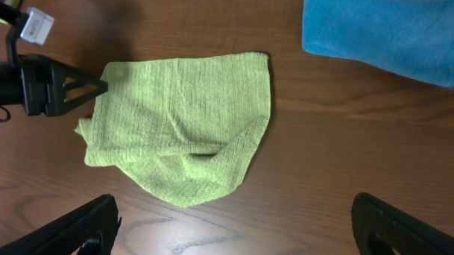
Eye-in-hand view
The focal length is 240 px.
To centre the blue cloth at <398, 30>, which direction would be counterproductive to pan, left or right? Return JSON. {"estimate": "left"}
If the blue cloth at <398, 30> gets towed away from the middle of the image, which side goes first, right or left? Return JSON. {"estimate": "right"}
